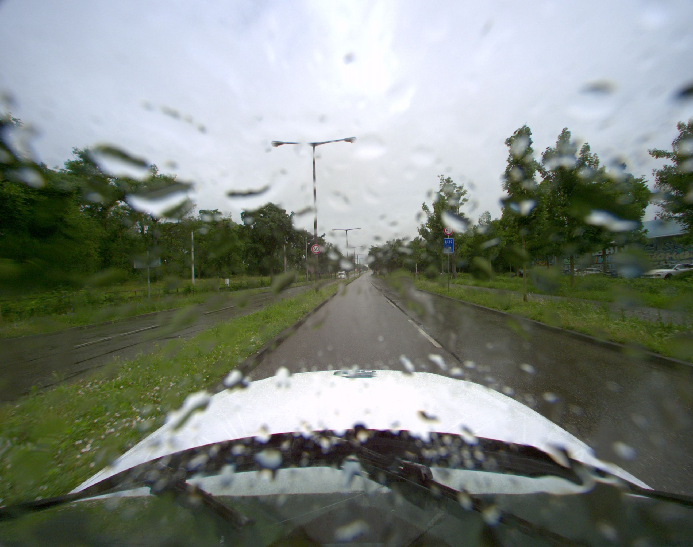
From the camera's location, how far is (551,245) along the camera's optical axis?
47.2 feet

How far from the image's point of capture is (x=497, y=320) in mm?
8132

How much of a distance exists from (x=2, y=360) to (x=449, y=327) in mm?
13982

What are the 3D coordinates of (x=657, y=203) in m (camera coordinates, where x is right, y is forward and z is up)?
(18.65, 15.81, 4.10)

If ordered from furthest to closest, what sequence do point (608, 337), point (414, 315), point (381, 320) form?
point (414, 315)
point (381, 320)
point (608, 337)

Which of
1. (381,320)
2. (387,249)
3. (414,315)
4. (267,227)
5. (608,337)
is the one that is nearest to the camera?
(608,337)

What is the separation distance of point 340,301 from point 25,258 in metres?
30.4

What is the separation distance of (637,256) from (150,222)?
66.0m

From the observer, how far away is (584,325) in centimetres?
603

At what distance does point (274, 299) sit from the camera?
10176 mm

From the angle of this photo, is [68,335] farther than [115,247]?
No

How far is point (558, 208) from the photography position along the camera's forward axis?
523 inches

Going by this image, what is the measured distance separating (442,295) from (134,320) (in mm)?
16253

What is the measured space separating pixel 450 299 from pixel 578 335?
8.37 metres

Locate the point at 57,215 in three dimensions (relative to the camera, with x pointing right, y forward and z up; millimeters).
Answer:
(-10693, 9429, 2022)

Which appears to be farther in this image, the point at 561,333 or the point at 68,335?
the point at 68,335

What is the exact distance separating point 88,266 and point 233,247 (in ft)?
56.8

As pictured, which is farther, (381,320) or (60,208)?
(60,208)

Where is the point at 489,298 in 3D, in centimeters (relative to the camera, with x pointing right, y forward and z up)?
(613, 1154, -118)

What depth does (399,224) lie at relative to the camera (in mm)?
16924

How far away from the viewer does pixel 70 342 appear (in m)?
9.85

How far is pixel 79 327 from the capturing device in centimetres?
977

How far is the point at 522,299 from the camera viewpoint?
32.9 feet
